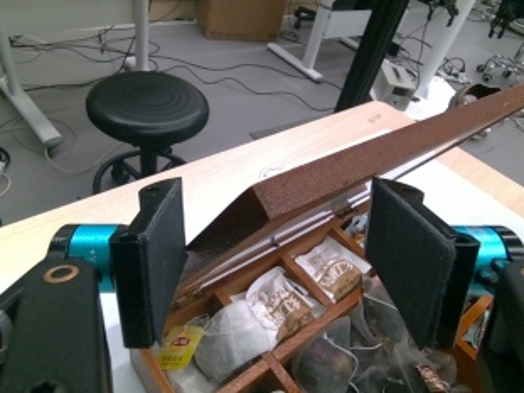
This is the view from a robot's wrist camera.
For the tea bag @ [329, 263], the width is 0.043 m.
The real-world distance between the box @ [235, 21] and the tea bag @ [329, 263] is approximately 2.305 m.
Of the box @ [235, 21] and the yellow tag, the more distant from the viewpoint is the box.
